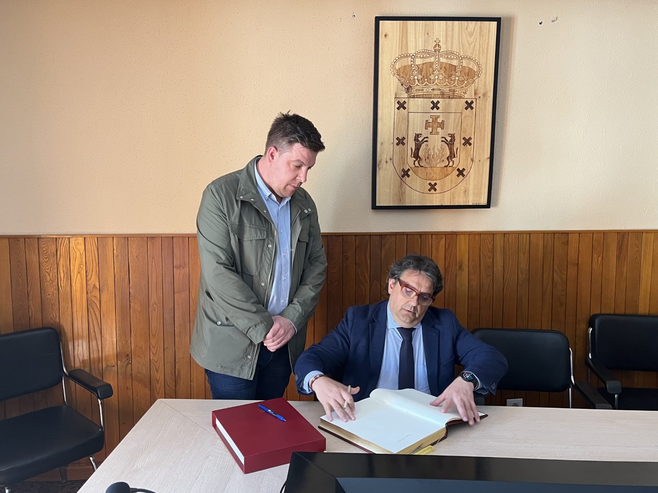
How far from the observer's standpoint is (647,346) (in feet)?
8.85

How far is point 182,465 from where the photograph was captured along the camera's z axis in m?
1.34

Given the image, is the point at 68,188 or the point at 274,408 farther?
the point at 68,188

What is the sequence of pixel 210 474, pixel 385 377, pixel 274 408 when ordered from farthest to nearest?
1. pixel 385 377
2. pixel 274 408
3. pixel 210 474

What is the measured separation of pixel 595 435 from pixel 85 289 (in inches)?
94.8

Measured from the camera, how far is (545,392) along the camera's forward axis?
2.74m

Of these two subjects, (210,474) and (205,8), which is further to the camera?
(205,8)

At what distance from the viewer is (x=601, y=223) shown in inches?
111

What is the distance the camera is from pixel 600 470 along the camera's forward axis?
2.31ft

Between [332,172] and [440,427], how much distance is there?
5.18 feet

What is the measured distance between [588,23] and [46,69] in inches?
110

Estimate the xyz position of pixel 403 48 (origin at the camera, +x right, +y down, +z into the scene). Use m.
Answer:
(0.38, -1.02, 2.60)

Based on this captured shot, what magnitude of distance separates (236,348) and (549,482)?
1.59m

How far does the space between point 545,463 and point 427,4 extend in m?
2.44

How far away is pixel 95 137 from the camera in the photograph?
2617 mm

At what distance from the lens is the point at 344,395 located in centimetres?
155

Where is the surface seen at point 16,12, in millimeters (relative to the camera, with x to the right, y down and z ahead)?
(-1547, -1160, 2521)

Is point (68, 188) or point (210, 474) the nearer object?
point (210, 474)

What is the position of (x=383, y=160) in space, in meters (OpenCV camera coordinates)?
(0.29, -0.45, 2.69)

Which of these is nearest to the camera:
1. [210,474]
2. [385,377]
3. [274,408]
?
[210,474]

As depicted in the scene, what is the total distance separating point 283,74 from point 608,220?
1939mm

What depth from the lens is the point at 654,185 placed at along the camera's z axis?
2.79 metres

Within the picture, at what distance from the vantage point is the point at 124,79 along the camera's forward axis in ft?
8.48
